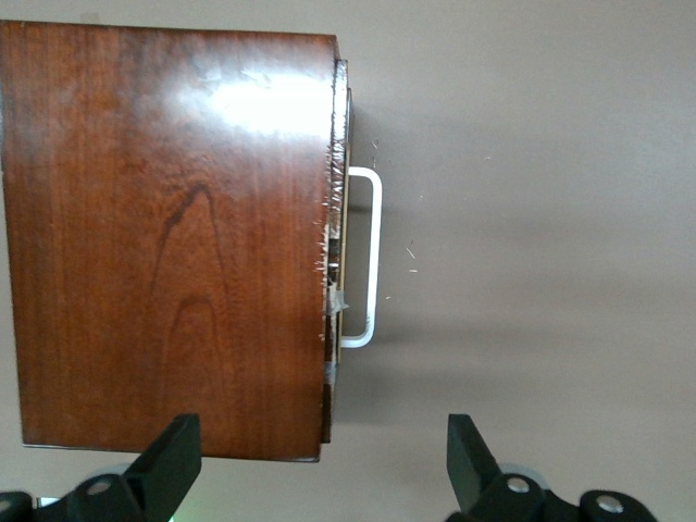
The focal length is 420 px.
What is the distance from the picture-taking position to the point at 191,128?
31.9cm

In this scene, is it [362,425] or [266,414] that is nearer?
[266,414]

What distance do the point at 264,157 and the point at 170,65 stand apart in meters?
0.097

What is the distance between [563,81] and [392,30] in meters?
0.215

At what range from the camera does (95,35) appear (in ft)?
1.021

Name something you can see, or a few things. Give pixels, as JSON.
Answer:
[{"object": "handle", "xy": [374, 256]}]

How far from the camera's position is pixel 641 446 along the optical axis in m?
0.567

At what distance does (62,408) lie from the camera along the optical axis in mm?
355

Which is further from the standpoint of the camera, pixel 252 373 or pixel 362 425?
pixel 362 425

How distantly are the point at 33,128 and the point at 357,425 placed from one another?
0.482 meters

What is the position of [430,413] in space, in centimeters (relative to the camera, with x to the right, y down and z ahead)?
(10.6, 20.0, 56.8)

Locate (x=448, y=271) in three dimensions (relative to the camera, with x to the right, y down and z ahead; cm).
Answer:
(12.4, 0.7, 53.9)

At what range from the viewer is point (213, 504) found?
0.597 metres

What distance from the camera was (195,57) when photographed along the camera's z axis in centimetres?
31.1

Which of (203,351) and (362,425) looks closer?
(203,351)

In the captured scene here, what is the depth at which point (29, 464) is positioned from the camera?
601mm

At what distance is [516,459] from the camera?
575 mm

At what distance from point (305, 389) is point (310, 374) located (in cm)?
1.4
